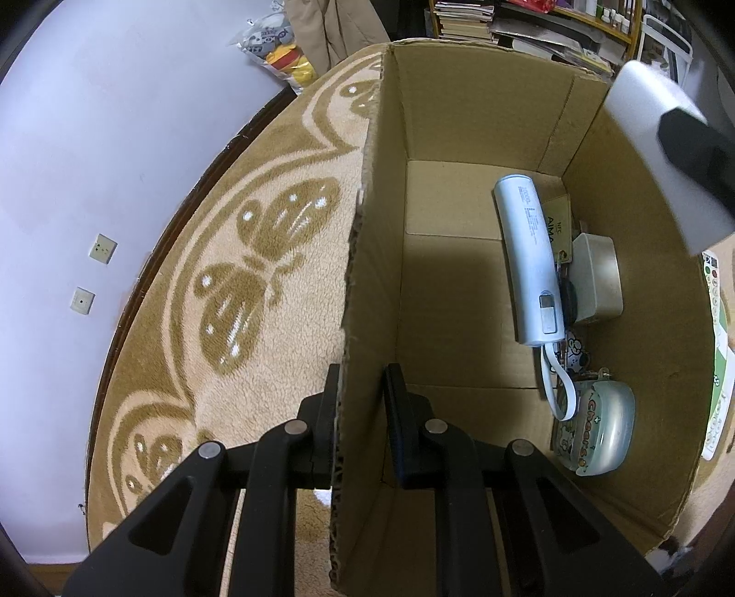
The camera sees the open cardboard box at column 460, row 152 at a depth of 7.3 inches.
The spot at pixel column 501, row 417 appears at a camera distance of 5.7 inches.
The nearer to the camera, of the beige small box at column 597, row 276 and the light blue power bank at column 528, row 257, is the beige small box.
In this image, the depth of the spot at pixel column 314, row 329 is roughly 7.8 inches.
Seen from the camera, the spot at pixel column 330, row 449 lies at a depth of 2.8 inches.
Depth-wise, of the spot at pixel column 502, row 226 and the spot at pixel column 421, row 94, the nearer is the spot at pixel column 421, row 94.
